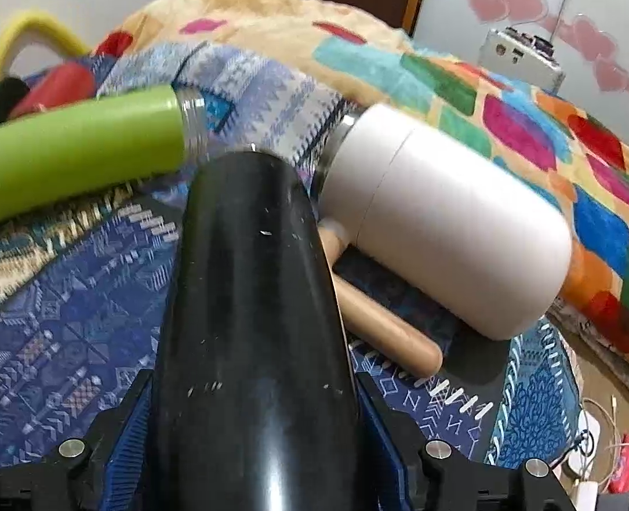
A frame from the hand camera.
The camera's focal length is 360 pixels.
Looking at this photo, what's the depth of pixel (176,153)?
21.6 centimetres.
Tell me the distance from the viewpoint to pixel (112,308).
15.9 centimetres.
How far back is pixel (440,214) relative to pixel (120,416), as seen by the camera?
8.5 centimetres.
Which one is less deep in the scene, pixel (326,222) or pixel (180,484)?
Pixel (180,484).
